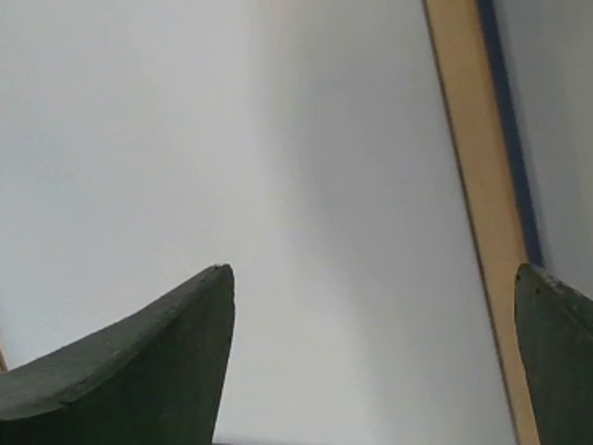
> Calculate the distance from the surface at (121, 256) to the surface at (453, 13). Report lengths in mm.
Roughly 196 mm.
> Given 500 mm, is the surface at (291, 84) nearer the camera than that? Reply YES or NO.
YES.
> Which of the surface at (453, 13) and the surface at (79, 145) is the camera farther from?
The surface at (79, 145).
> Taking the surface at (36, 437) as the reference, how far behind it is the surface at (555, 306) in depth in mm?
Roughly 42 mm.
